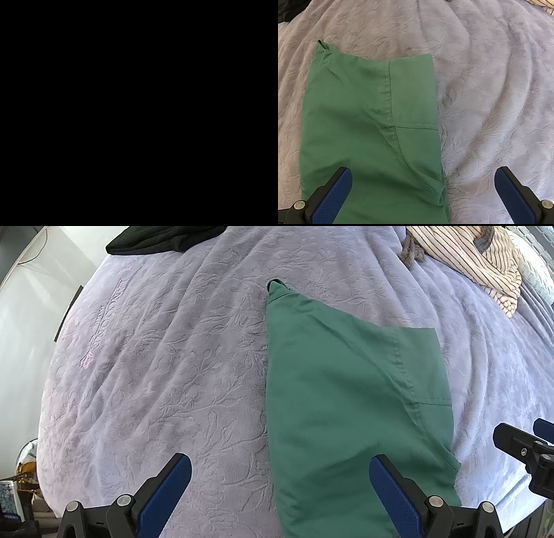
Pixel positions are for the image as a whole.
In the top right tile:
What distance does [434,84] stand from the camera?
9.57 inches

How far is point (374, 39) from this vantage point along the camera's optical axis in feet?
1.047

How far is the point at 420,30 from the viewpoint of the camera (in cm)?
30.8

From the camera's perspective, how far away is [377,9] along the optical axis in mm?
333

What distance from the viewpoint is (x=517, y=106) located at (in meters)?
0.262

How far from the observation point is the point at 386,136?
220 mm

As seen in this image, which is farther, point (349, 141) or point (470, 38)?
point (470, 38)

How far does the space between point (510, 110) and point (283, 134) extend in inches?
18.02

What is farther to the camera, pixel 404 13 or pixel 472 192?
pixel 404 13

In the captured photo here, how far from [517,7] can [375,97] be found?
0.430 metres

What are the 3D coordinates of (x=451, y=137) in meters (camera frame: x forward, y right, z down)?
(0.261, 0.057, 0.040)

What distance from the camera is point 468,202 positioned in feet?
0.738

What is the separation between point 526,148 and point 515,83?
4.81 inches

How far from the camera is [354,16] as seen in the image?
34.0 centimetres

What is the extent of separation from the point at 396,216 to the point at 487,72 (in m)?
0.279

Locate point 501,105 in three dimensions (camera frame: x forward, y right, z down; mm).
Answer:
(265, 147, -13)

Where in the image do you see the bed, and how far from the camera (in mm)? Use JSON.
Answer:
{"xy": [524, 97], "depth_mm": 265}
